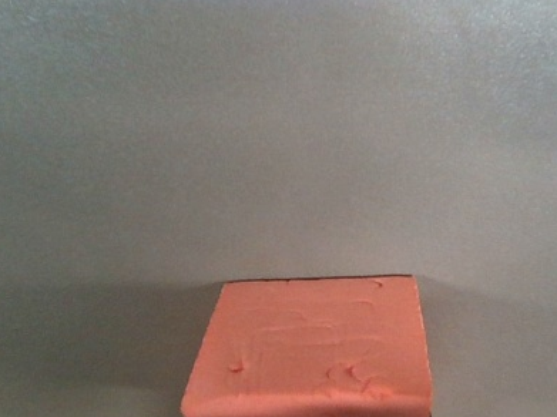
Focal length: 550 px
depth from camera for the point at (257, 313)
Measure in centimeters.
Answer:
approximately 16.1 cm
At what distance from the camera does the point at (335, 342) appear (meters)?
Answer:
approximately 0.142 m
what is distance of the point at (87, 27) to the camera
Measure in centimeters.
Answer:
approximately 16.4 cm
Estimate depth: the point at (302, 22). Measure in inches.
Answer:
approximately 6.2 in
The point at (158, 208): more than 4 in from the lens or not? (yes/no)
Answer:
yes
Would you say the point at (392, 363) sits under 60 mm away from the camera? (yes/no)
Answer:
no
